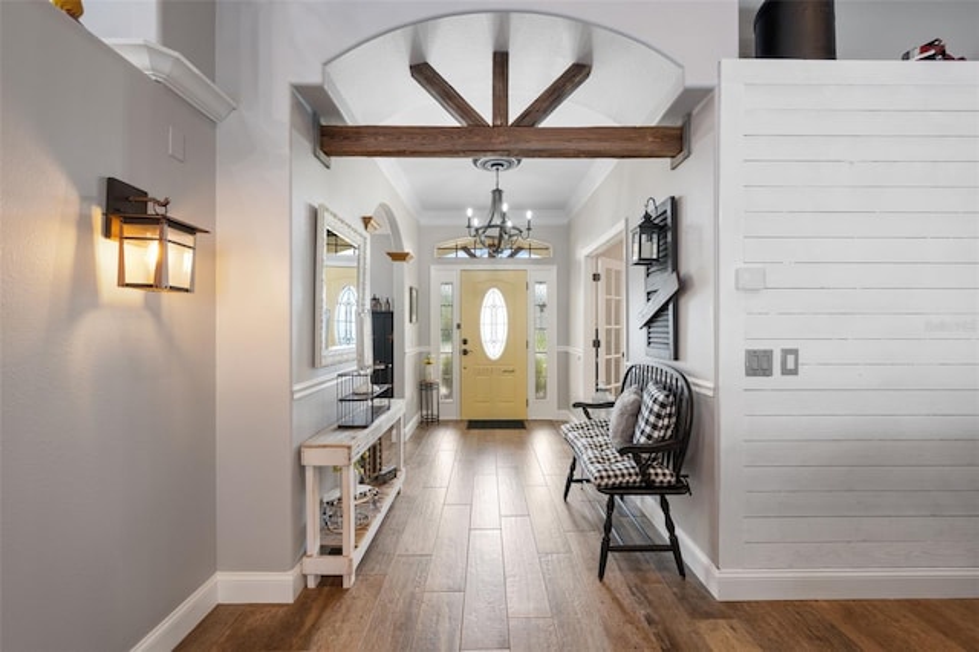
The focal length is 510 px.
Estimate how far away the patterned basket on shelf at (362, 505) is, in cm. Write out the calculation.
Edges: (321, 507), (378, 507)
Real span ≈ 32.0 cm
Span in pixels = 378 - 321 = 57 px
Depth = focal length * real span / span in pixels = 510 * 32.0 / 57 = 286.3 cm
